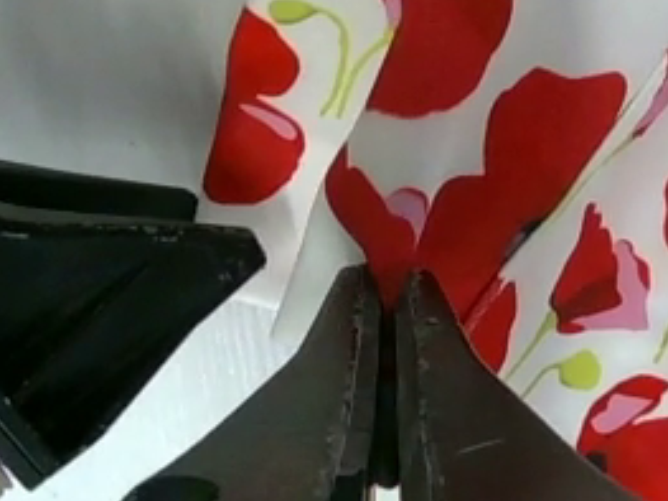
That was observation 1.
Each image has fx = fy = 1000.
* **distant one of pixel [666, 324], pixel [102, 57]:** pixel [102, 57]
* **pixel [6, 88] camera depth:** 353 mm
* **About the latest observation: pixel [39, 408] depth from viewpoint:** 241 mm
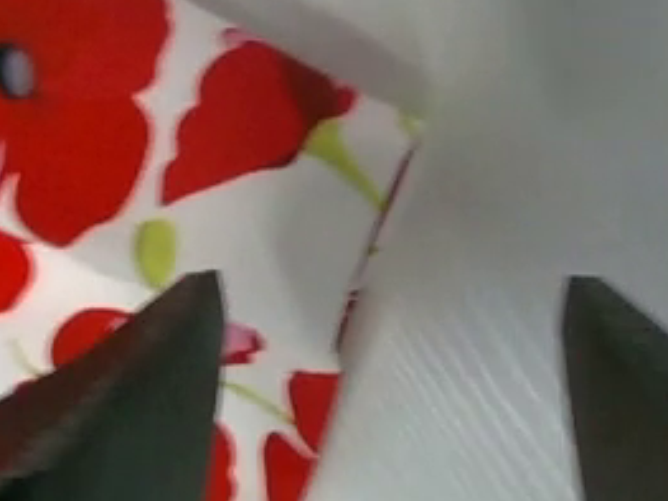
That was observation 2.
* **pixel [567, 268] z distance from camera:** 180 mm
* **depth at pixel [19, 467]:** 80 mm
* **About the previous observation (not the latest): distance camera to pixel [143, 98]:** 337 mm
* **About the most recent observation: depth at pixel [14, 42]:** 182 mm
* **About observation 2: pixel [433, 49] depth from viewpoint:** 183 mm
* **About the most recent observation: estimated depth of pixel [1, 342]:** 211 mm
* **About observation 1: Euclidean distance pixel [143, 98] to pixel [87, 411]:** 125 mm
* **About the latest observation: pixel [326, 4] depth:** 191 mm
